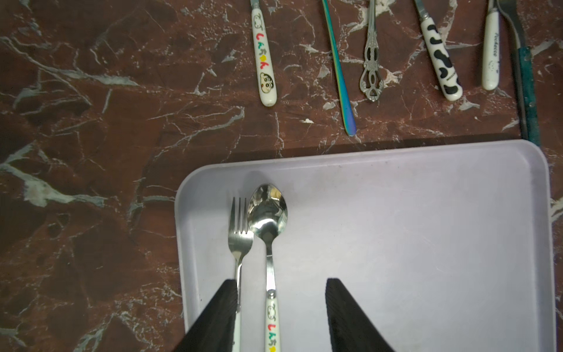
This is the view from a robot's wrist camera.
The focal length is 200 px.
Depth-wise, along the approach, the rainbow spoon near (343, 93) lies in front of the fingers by 5.8 inches.
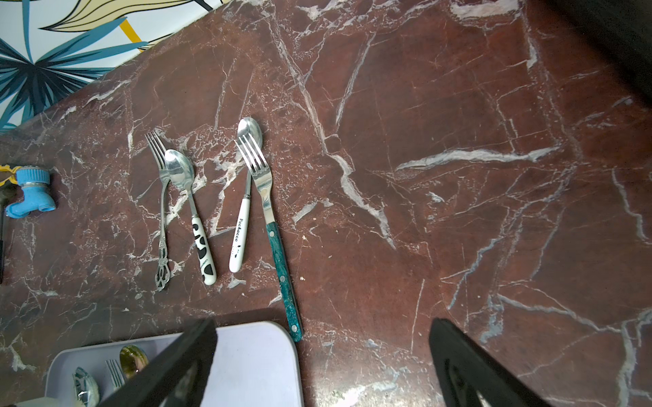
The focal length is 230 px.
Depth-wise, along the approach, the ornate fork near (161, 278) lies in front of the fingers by 6.3 inches.
